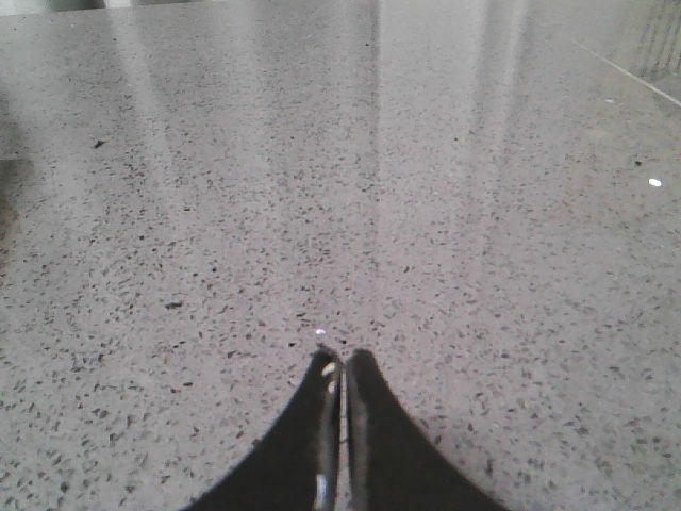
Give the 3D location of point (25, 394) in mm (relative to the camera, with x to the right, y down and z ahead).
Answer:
(-99, 46, 163)

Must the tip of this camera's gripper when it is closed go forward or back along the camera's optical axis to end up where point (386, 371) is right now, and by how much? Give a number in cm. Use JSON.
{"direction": "forward", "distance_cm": 5.0}

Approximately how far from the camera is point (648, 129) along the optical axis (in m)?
0.30

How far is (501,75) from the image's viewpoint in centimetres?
37.8

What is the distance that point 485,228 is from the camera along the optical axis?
22.8 centimetres

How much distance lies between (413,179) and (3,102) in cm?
28.9

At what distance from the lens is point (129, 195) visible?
0.838 feet

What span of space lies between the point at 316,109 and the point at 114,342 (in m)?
0.21

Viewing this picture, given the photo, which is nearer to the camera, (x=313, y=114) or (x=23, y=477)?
(x=23, y=477)

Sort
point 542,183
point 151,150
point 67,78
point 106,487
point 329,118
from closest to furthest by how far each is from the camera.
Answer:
point 106,487
point 542,183
point 151,150
point 329,118
point 67,78

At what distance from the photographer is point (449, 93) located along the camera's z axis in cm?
35.4

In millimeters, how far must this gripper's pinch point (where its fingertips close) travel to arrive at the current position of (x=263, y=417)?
48

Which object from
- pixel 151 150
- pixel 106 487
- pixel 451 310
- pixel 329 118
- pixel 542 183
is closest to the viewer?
pixel 106 487

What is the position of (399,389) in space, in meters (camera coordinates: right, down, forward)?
(0.017, 0.045, 0.161)

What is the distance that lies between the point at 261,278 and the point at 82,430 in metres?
0.08

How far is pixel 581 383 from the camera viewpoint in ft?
0.53

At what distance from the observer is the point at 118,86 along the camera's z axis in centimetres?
37.6

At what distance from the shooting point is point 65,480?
140 millimetres

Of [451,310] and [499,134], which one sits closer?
[451,310]

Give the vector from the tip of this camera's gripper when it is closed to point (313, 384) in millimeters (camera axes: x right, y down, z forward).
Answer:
(-6, -6, -22)

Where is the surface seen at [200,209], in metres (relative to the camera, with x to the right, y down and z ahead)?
(-0.067, -0.016, 0.244)

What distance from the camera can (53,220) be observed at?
9.44 inches

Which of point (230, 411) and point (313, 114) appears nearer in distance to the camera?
point (230, 411)

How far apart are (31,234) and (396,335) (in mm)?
168

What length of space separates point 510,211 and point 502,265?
0.04m

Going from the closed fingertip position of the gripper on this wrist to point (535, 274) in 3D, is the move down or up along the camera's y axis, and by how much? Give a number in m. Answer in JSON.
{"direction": "up", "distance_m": 0.020}

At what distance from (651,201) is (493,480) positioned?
0.545 feet
